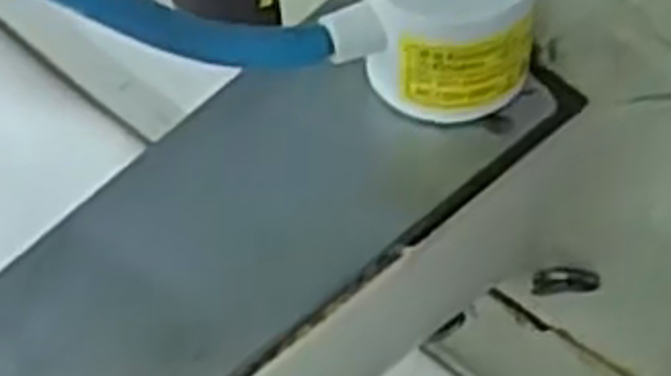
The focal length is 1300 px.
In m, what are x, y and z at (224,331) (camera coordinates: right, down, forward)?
(-0.021, 0.027, 0.248)

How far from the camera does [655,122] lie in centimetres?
28.5

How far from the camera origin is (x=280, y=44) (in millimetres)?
259

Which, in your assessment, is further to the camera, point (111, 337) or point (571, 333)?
point (571, 333)

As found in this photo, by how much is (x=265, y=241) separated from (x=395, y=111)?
0.04 meters

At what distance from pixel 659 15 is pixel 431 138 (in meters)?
0.06

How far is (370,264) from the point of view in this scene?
0.26m

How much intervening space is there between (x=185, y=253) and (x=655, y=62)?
0.11 meters

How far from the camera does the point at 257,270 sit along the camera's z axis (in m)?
0.26

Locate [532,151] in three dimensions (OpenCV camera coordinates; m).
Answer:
(0.042, -0.008, 0.275)

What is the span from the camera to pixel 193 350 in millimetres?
245

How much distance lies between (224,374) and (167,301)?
2.0cm

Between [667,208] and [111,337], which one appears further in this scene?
[667,208]

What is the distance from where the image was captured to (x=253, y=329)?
0.25 m

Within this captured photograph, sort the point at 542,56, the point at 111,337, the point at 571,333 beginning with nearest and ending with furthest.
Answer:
the point at 111,337, the point at 542,56, the point at 571,333

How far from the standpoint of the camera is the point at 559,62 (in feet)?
0.95

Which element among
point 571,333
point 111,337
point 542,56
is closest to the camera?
point 111,337

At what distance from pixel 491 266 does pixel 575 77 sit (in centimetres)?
4.6

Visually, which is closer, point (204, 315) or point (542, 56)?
point (204, 315)

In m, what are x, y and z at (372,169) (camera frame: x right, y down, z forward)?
(0.008, -0.004, 0.271)

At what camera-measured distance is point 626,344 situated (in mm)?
337

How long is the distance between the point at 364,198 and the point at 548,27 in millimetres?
64

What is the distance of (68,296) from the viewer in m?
0.25
